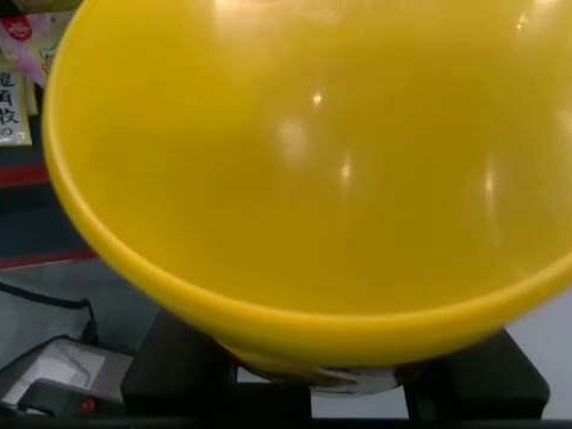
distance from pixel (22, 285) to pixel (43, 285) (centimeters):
5.5
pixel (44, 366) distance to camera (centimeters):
83.4
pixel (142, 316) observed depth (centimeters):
111.6
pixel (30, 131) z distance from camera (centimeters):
71.5
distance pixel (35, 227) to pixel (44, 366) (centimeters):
40.6
